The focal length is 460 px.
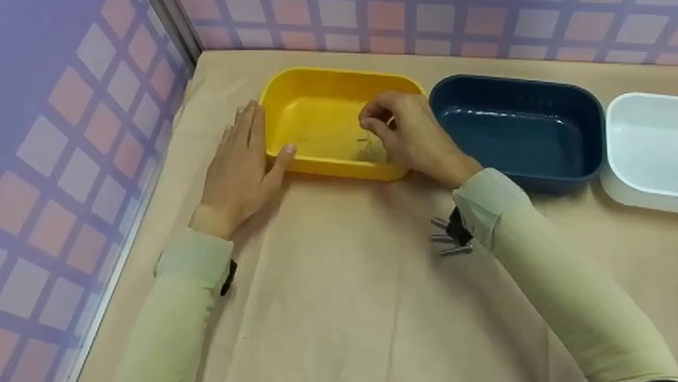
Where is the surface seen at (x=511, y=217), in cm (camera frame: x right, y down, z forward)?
(17.7, 2.7, 45.7)

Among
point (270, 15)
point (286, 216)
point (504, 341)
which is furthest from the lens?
point (270, 15)

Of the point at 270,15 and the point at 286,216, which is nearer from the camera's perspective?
the point at 286,216

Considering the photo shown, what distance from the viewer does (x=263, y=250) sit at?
653 mm

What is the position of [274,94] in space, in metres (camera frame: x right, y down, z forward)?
(-0.103, -0.154, 0.760)

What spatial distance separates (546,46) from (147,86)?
0.643 metres

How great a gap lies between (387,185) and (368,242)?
0.093 meters

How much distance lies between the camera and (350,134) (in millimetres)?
730

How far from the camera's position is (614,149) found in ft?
1.943

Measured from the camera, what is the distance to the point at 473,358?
547 millimetres

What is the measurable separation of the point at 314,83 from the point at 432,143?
0.972 ft

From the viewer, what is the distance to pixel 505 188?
47.6cm

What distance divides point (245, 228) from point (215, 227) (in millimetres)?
119

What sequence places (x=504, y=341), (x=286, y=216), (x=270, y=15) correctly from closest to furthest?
(x=504, y=341)
(x=286, y=216)
(x=270, y=15)

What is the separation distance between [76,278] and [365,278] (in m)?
0.390

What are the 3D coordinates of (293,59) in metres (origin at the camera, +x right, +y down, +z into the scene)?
(-0.080, -0.232, 0.837)

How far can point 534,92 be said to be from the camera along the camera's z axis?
2.351 ft

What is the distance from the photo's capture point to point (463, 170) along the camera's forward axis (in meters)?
0.503

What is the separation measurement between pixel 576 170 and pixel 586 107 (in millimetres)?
115

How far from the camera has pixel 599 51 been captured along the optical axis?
0.713 metres

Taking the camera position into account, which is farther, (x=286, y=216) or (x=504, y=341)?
(x=286, y=216)

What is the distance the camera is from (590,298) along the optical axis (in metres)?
0.402
